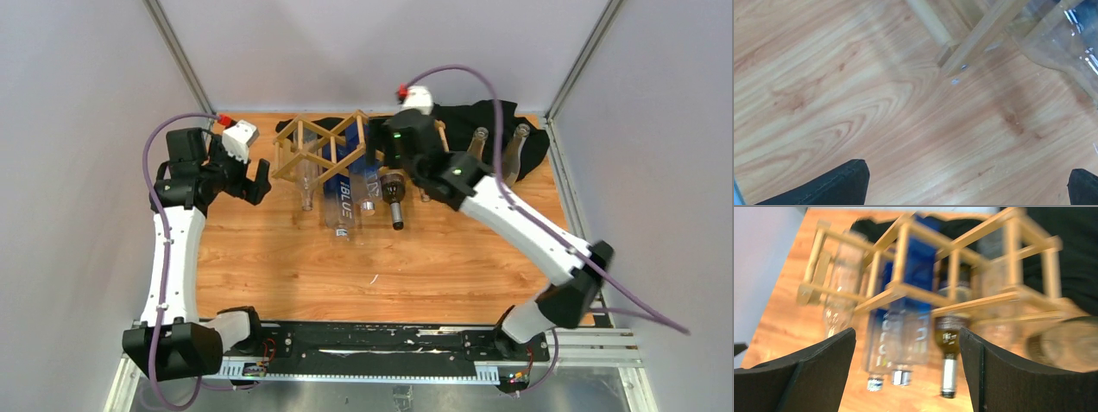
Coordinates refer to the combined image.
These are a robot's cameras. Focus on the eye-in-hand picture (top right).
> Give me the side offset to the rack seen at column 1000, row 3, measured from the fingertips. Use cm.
Right: 1.7cm
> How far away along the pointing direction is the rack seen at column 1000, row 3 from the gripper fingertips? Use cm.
Approximately 9.5cm
